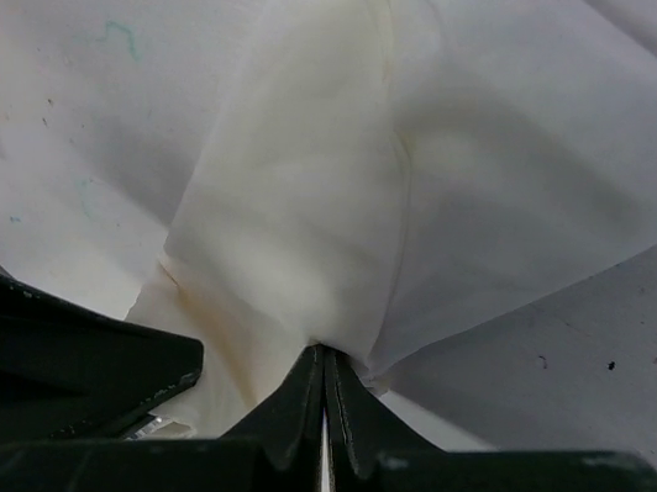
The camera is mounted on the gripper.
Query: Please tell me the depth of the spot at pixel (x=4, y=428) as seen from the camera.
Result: 102mm.
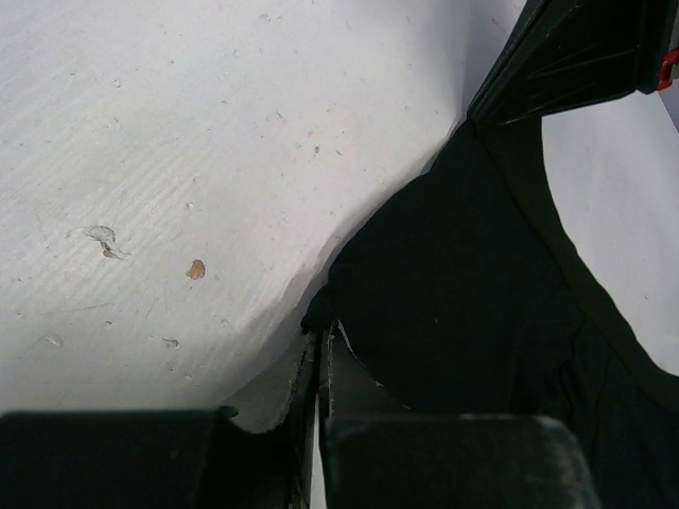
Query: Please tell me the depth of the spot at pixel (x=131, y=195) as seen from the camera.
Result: 123mm.
